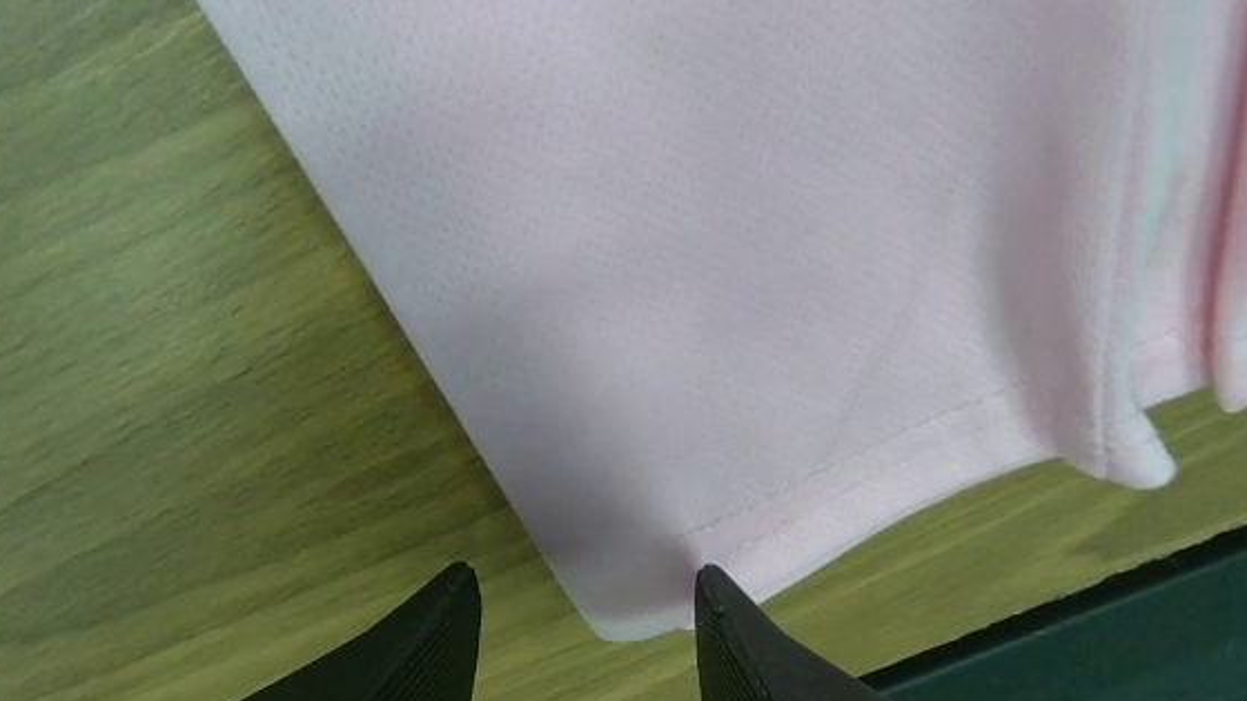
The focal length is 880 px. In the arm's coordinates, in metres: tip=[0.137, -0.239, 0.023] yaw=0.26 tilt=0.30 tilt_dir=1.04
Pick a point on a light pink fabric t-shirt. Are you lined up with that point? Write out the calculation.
Light pink fabric t-shirt: at (769, 239)
Where the gripper would land: (572, 549)
Gap right in the image: about 0.031 m
Gap up in the image: about 0.056 m
Image right, in the arm's axes = (cos(yaw), sin(yaw)) = (cos(0.26), sin(0.26)) = (0.966, 0.257)
Image up, in the arm's axes = (-sin(yaw), cos(yaw)) = (-0.257, 0.966)
Move = gap right * image right + gap up * image up = 0.031 * (0.966, 0.257) + 0.056 * (-0.257, 0.966) = (0.016, 0.062) m
Target = tip + move = (0.137, -0.239) + (0.016, 0.062) = (0.153, -0.177) m
Length of the move = sqrt(0.016^2 + 0.062^2) = 0.064 m
Lined up (within 0.02 m)? 0.064 >= 0.02, so no
